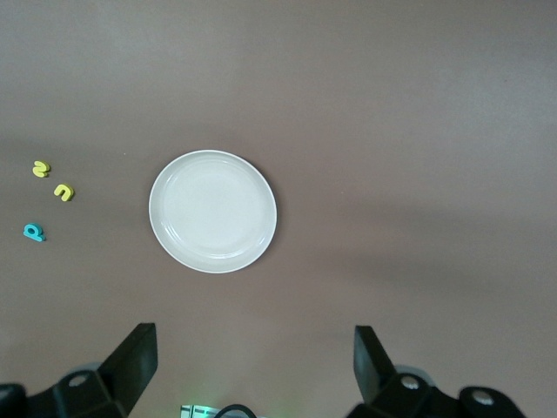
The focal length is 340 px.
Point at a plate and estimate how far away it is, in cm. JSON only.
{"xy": [211, 202], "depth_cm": 53.5}
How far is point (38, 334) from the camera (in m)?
0.629
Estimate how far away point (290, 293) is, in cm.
57.9
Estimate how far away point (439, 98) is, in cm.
48.3
